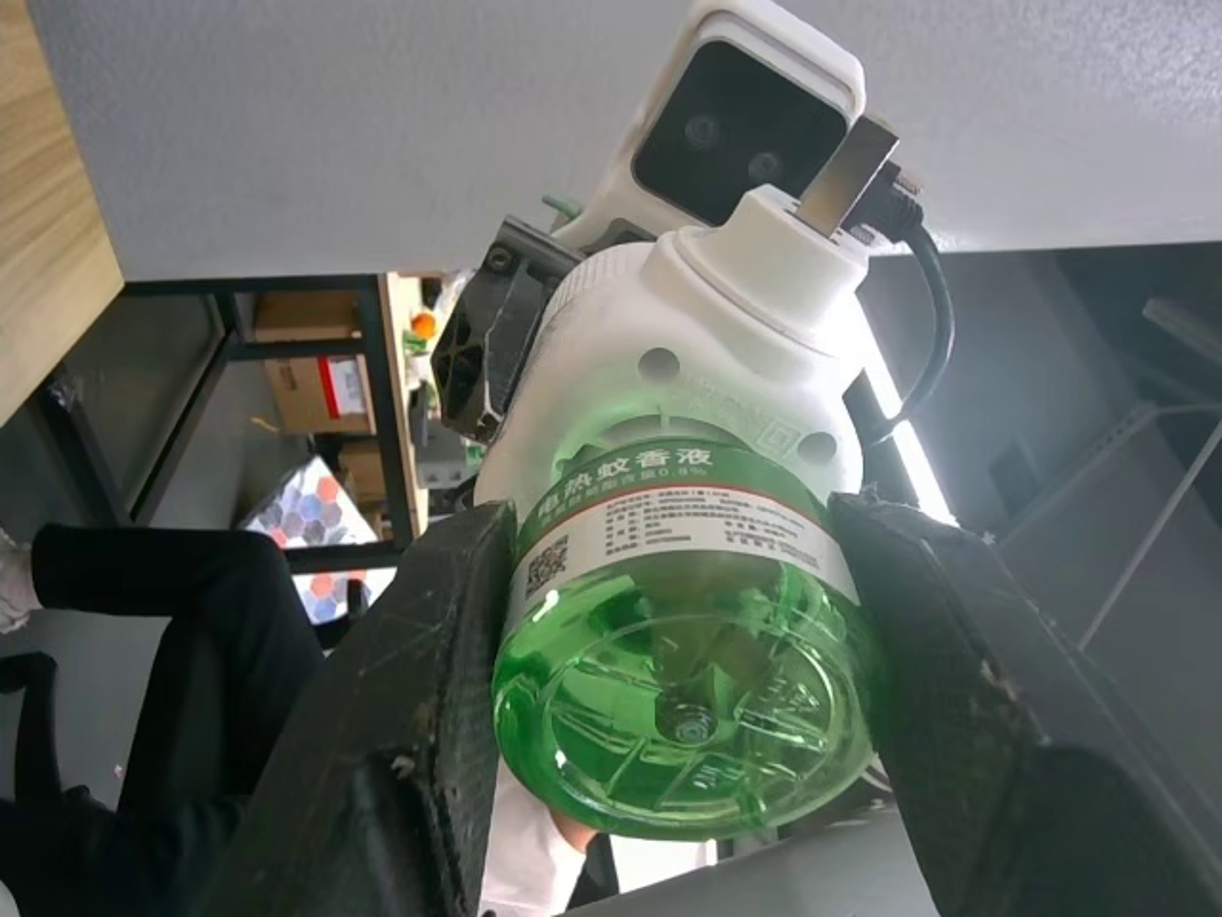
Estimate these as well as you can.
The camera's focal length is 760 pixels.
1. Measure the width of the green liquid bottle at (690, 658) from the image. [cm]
3.8 cm
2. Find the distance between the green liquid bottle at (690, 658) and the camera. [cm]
7.8 cm
